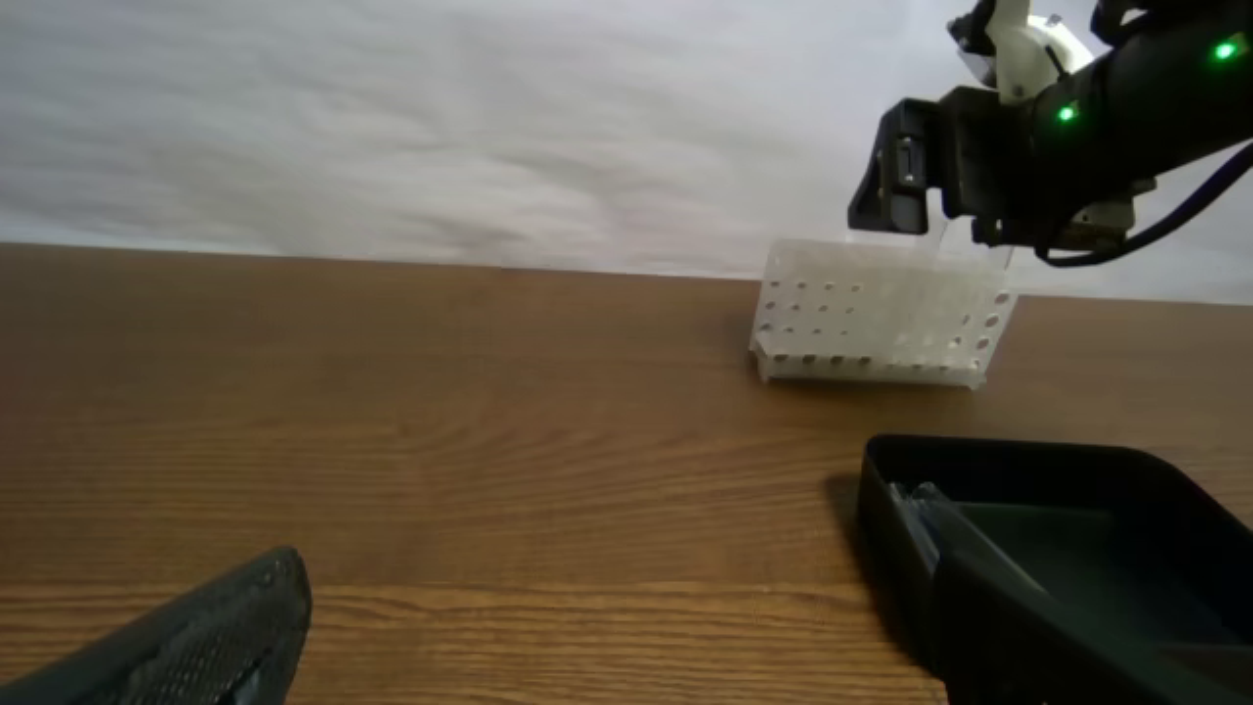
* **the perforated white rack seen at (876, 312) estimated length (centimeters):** 18.6
